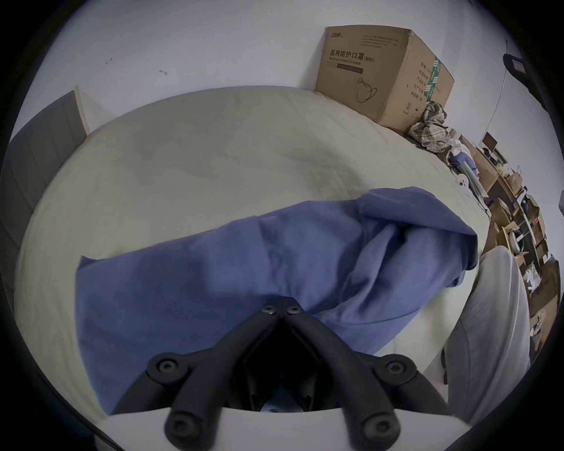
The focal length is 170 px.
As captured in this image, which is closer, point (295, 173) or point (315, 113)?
point (295, 173)

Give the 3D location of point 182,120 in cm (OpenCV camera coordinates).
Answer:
(-26.4, -28.1, 33.1)

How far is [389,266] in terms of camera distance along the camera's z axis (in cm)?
11.1

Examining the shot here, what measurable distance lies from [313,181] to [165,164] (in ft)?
0.76

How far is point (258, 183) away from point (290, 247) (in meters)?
0.10

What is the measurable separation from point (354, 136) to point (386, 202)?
32.5 centimetres

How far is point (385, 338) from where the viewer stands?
4.00 inches

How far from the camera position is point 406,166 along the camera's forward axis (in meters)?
0.33

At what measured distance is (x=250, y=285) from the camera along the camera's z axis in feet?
0.40

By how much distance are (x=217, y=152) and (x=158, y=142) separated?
0.16m

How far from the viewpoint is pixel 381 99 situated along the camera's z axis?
48.4cm

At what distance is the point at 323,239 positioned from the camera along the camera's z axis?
152 millimetres

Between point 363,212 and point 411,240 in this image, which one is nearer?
point 411,240

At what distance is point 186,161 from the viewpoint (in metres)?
0.22

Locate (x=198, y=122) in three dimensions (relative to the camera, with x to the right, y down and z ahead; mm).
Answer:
(-201, -249, 318)

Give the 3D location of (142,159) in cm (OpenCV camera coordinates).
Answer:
(-25.9, -12.3, 21.9)

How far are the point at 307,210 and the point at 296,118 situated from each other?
337mm

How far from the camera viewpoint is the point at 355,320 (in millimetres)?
103

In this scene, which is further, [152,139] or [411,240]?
[152,139]

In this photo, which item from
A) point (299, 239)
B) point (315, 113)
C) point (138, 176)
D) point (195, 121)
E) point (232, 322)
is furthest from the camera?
point (315, 113)

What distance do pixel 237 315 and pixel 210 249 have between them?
0.190ft

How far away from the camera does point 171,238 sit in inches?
5.68

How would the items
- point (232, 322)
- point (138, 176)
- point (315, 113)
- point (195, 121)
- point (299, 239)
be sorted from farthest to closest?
point (315, 113), point (195, 121), point (138, 176), point (299, 239), point (232, 322)
